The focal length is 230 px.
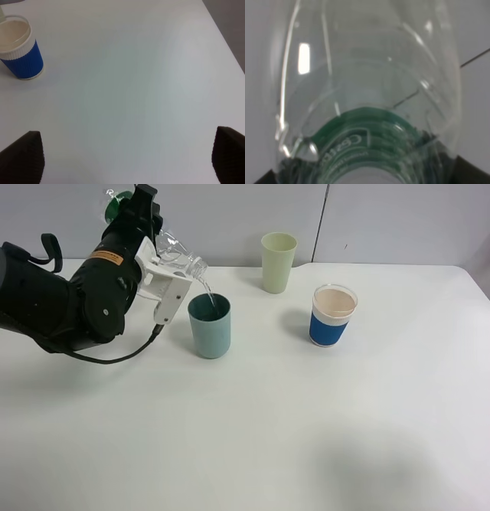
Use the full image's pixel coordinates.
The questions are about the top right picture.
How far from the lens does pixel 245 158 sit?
1.151ft

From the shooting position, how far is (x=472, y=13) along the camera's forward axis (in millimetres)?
380

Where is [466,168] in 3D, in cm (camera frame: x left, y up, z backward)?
(-3.5, -2.7, -8.6)

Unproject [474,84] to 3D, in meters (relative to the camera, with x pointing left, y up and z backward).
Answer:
(-0.174, 0.015, -0.388)

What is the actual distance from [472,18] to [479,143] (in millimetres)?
216

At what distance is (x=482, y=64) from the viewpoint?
1.277ft

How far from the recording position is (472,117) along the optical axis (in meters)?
0.404

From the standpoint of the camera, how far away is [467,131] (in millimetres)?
408

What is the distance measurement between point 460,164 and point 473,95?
332 mm

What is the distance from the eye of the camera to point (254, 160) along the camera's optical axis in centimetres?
35.4

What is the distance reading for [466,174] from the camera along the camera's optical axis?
0.084m

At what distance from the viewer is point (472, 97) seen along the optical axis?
39.3 centimetres
